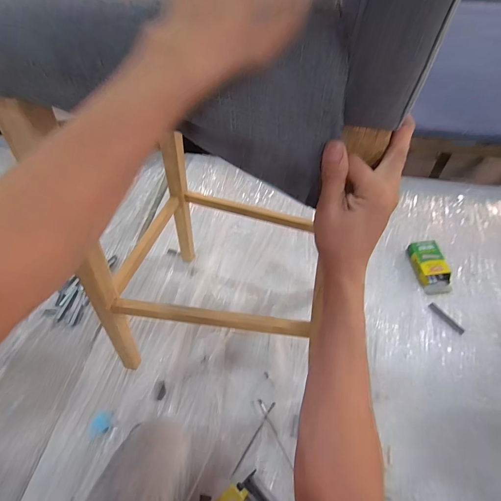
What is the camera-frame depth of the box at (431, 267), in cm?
93.9
